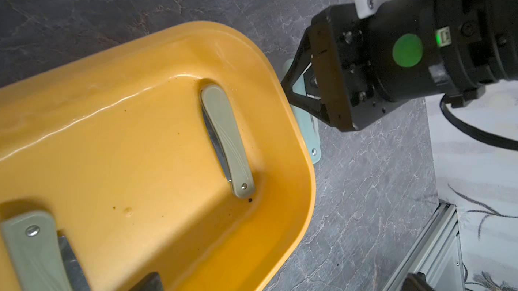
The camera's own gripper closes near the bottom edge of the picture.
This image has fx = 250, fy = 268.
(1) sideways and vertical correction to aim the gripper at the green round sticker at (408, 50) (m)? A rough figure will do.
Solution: right by 0.07, up by 0.07
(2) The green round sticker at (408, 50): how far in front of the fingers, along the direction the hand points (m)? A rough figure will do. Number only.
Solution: 0.07
